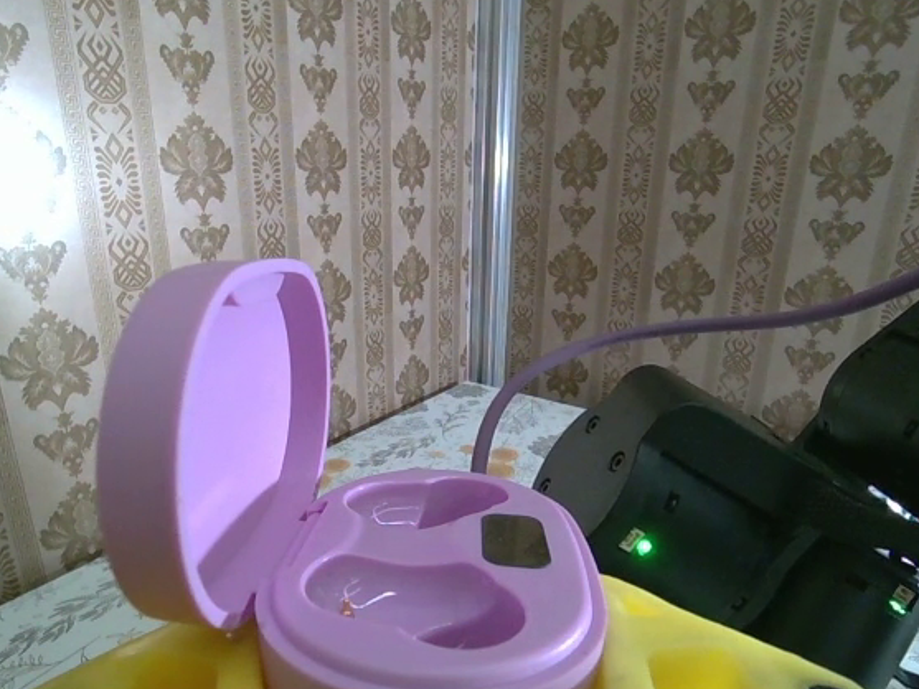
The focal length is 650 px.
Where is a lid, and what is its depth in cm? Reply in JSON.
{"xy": [212, 442], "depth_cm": 8.3}
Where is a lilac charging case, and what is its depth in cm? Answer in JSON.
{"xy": [428, 605], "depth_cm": 7.4}
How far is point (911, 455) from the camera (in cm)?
18.7
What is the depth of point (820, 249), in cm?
65.5
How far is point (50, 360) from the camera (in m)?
0.461
